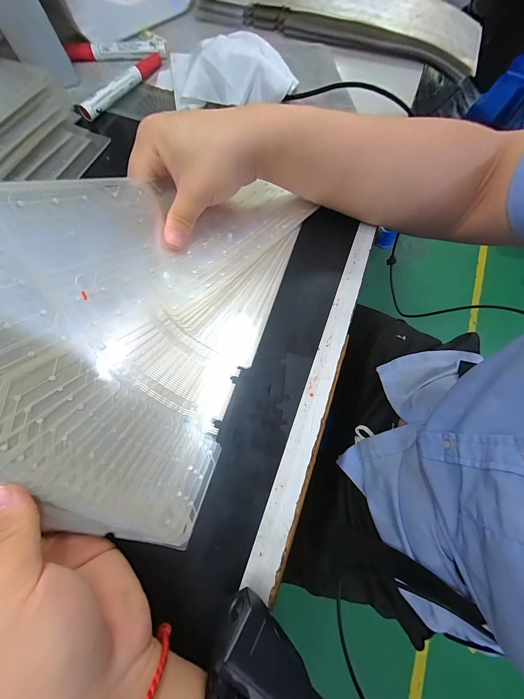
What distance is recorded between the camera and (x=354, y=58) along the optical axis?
37.1 centimetres

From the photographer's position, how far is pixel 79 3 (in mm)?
320

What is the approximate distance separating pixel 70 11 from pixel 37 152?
0.226m

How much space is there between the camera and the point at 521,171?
0.208 metres

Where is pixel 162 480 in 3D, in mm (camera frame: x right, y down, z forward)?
(-73, 96, 184)

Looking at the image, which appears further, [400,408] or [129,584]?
[400,408]

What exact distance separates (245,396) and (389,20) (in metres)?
0.570

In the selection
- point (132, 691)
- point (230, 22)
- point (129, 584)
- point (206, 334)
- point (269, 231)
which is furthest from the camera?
point (230, 22)

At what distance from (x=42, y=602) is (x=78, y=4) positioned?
23.71 inches

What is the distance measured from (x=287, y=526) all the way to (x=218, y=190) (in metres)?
0.270

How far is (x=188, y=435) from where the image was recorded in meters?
0.199

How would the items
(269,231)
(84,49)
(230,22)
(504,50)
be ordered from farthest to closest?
(504,50) > (230,22) > (84,49) > (269,231)

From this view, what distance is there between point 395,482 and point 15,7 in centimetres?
68.3

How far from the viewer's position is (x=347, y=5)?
1.203 ft

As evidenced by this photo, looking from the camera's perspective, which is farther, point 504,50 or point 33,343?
point 504,50

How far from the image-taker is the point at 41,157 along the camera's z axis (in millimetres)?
270

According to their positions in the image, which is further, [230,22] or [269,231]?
[230,22]

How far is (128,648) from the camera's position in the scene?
0.127m

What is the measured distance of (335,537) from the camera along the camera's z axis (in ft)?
1.115

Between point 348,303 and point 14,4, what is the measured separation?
475 millimetres

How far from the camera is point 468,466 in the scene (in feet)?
0.742

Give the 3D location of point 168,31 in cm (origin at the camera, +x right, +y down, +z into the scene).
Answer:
(-14.2, -48.1, 38.1)

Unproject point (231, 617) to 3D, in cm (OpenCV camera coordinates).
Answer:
(-1.7, 15.5, 14.5)
